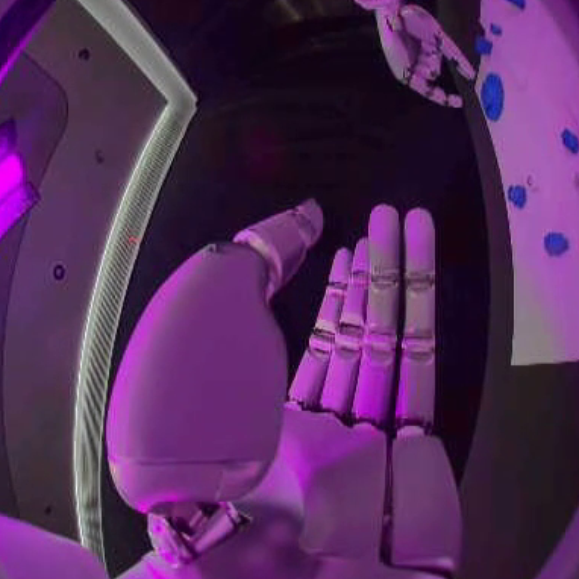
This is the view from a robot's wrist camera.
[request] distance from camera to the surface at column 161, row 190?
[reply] Approx. 1230 millimetres.
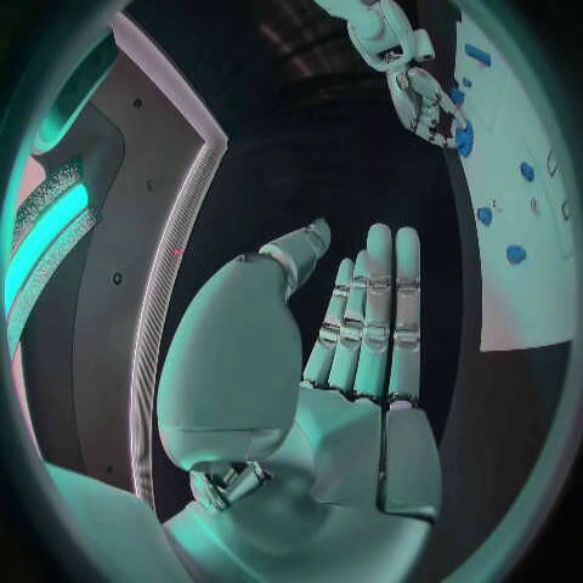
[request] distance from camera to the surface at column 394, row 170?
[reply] Approx. 724 millimetres.
